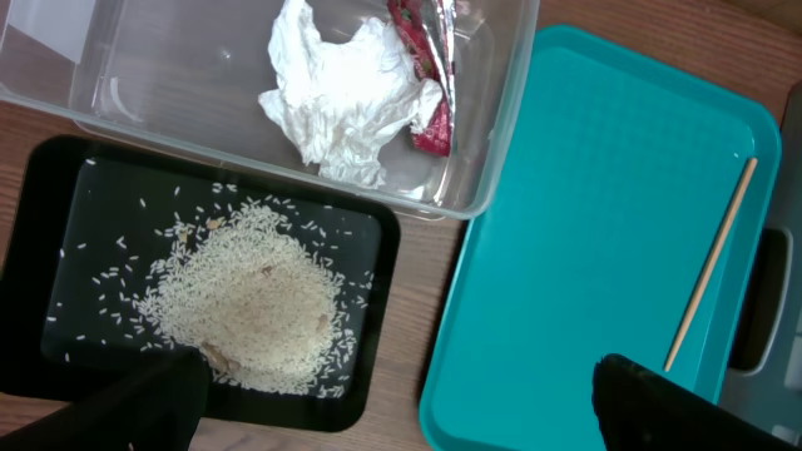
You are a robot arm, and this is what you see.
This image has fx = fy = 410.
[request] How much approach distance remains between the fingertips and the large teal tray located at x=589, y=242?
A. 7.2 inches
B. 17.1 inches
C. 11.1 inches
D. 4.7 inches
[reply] C. 11.1 inches
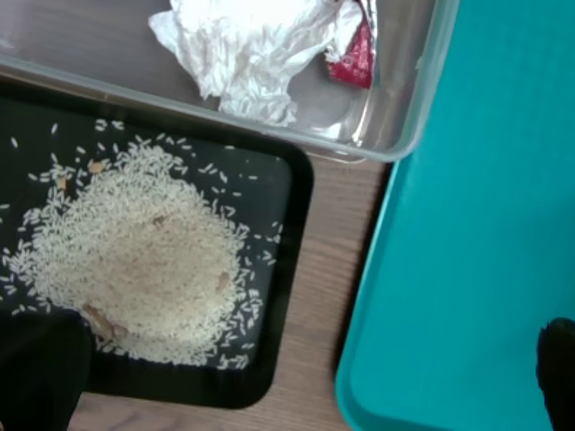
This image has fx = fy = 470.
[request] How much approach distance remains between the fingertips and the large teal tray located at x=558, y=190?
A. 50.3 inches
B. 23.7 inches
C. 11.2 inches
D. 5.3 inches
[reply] C. 11.2 inches
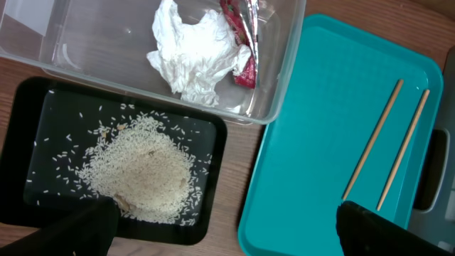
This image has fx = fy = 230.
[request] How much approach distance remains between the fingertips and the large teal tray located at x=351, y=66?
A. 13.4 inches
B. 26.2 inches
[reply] A. 13.4 inches
